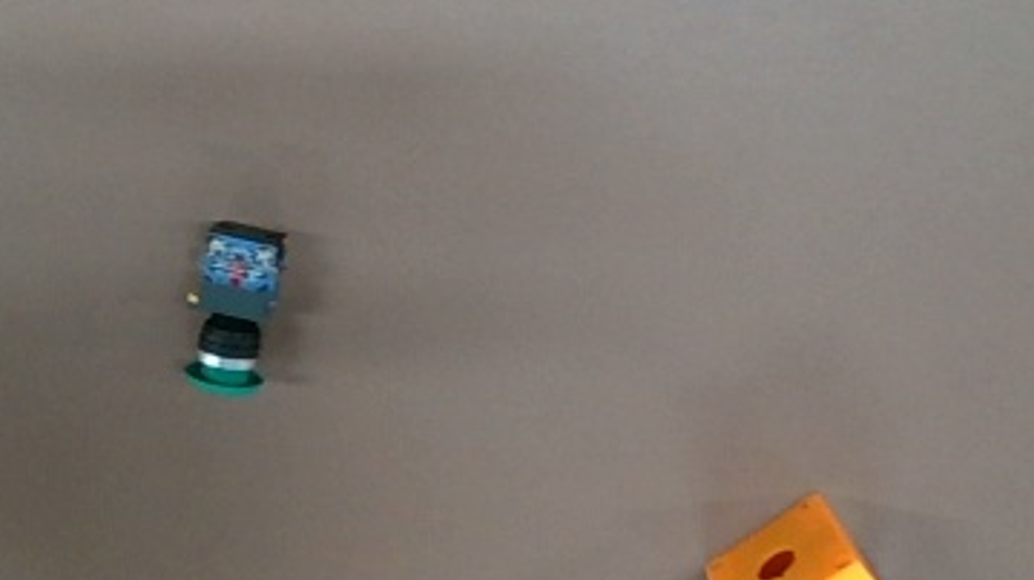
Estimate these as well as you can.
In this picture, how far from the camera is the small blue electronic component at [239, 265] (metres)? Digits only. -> 0.518
